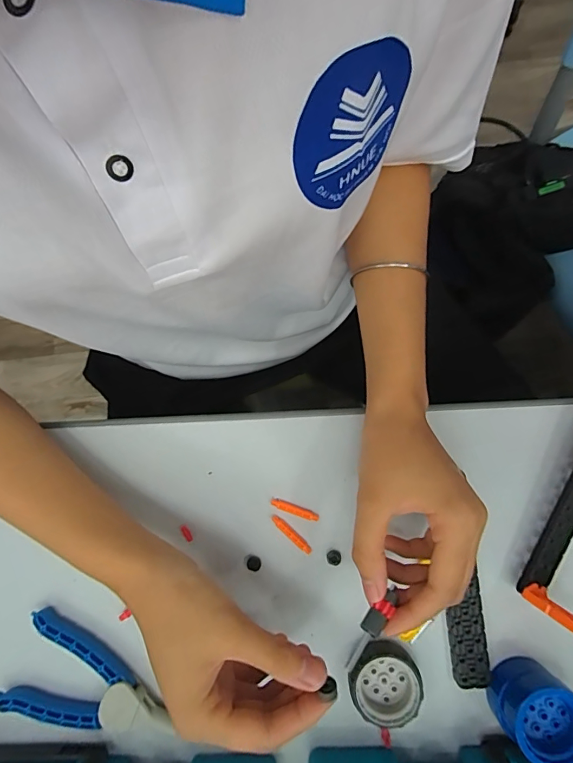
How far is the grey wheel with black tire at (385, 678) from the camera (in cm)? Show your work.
Opposite edges: (389, 639), (389, 729)
Physical size ≈ 6.4 cm
Size in pixels = 729 − 639 = 90 px
Focal length ≈ 430 px
Depth = focal length × physical size / size in pixels = 430 × 6.4 / 90 = 30.6 cm
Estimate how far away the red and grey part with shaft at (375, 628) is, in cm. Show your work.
Opposite edges: (395, 587), (346, 670)
Physical size ≈ 5.7 cm
Size in pixels = √((395 − 346)² + (670 − 587)²) = 96 px
Depth = focal length × physical size / size in pixels = 430 × 5.7 / 96 = 25.5 cm
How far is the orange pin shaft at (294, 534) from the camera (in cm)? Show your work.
Opposite edges: (271, 515), (310, 553)
Physical size ≈ 4.1 cm
Size in pixels = √((310 − 271)² + (553 − 515)²) = 54 px
Depth = focal length × physical size / size in pixels = 430 × 4.1 / 54 = 32.6 cm
